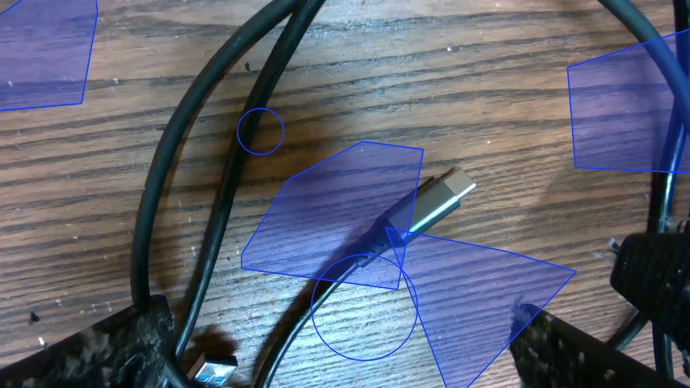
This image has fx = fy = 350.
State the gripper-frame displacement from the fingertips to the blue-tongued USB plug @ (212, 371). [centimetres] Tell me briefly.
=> Go 4.1 cm to the left, 2.6 cm down and 0.3 cm forward.
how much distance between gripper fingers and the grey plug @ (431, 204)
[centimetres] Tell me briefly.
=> 4.2 cm in a straight line.
